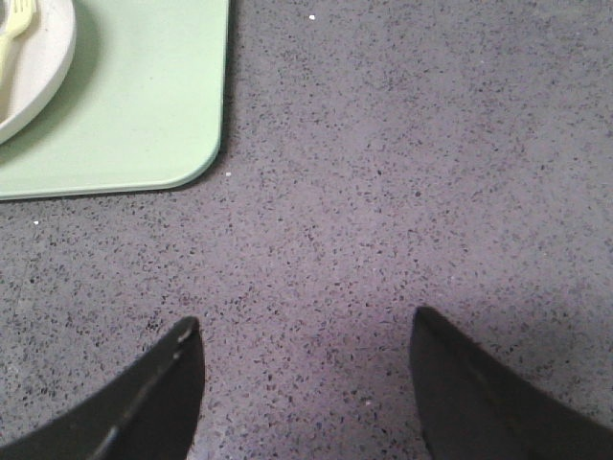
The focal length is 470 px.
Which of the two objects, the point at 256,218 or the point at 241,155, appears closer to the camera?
the point at 256,218

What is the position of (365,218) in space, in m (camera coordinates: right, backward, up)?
(0.036, -0.274, 0.000)

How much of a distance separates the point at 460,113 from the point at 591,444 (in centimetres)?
26.3

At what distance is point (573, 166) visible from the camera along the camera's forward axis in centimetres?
27.4

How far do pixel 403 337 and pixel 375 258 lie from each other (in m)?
0.045

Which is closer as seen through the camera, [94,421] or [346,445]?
[94,421]

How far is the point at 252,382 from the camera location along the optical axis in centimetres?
24.1

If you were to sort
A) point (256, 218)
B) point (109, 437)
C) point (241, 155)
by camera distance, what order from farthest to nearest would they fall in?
point (241, 155) > point (256, 218) > point (109, 437)

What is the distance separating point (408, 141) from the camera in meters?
0.293

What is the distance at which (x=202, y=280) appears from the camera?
0.881 ft

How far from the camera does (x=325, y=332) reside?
248 millimetres

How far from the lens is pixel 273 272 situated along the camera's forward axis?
0.266 metres

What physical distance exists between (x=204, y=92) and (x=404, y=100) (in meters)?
0.136

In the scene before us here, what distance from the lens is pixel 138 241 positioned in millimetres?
284

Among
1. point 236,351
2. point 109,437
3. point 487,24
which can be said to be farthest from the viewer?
point 487,24

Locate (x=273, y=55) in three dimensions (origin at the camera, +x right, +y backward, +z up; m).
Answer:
(-0.021, -0.338, 0.117)

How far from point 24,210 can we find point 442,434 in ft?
0.970

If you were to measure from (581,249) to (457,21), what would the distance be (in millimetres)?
178

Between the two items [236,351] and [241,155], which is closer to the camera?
[236,351]

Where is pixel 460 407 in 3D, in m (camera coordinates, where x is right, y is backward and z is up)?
(0.028, -0.084, -0.033)

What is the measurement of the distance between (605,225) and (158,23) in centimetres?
33.0

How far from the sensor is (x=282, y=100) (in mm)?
319

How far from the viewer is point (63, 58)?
1.047ft
